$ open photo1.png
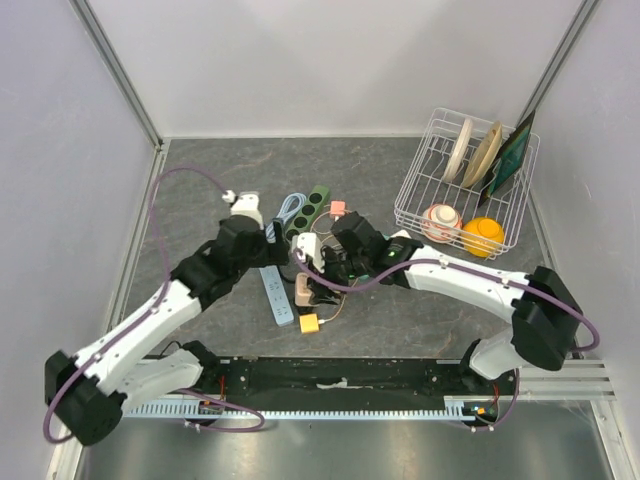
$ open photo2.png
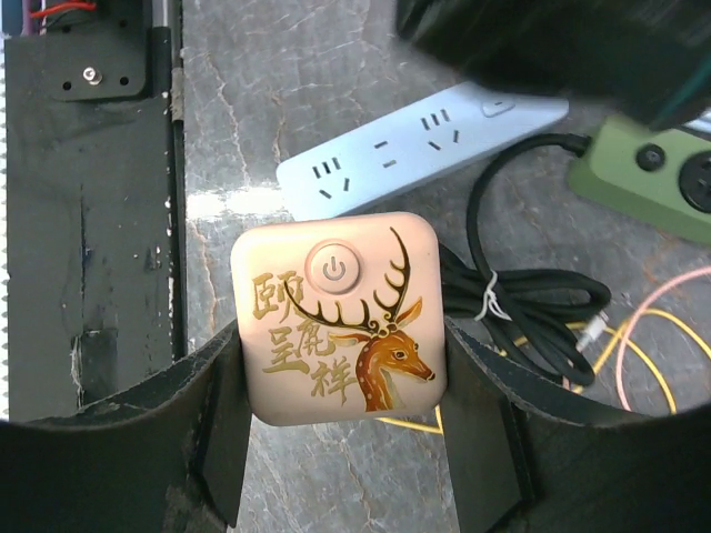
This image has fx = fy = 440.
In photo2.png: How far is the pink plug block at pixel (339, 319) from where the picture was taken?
I'd say 0.119 metres.
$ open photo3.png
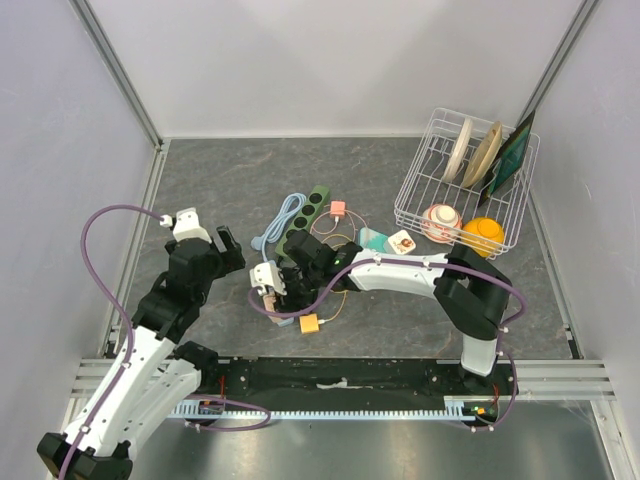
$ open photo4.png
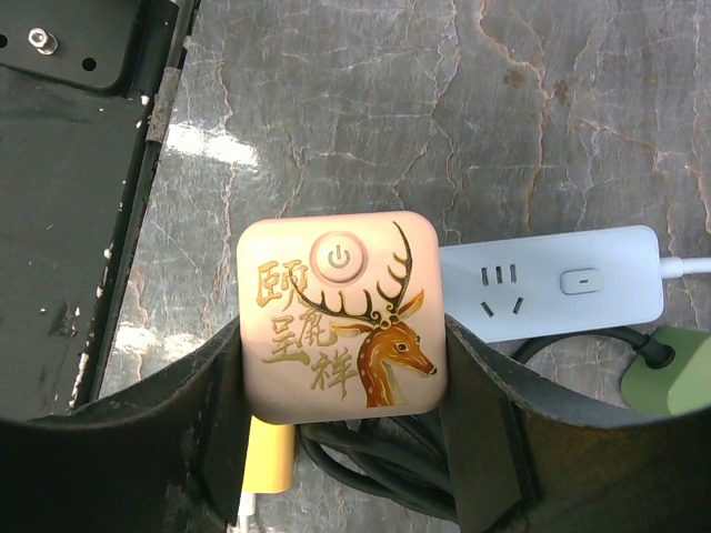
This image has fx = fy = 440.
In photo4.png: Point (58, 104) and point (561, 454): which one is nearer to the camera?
Point (561, 454) is nearer.
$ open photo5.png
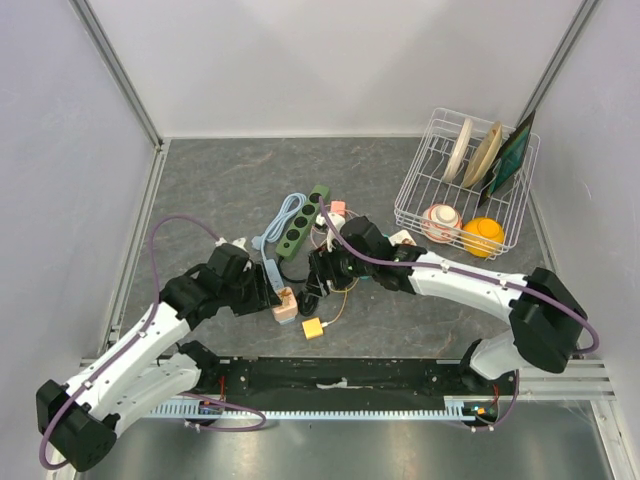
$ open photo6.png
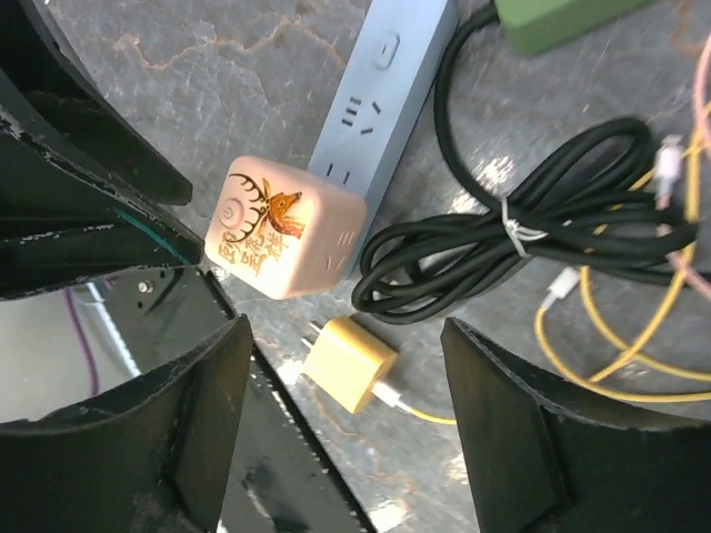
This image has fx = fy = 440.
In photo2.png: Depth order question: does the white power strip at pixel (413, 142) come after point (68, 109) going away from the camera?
no
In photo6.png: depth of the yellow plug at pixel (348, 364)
Its depth is about 0.254 metres.
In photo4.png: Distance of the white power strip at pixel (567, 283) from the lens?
Depth: 0.188 metres.
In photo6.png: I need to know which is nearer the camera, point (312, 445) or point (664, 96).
I'd say point (664, 96).
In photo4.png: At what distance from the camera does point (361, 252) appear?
That's 0.117 metres.
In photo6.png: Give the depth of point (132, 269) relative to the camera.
Somewhere near 0.183 metres.
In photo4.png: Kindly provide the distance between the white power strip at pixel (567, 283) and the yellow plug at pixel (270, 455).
Around 0.148 metres.
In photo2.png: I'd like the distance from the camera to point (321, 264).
That's 0.116 metres.
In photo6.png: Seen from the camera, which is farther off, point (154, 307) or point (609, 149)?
Probably point (154, 307).
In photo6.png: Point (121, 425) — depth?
Roughly 0.065 metres from the viewpoint.
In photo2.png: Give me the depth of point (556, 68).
Somewhere near 0.087 metres.
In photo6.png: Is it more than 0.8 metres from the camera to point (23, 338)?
no
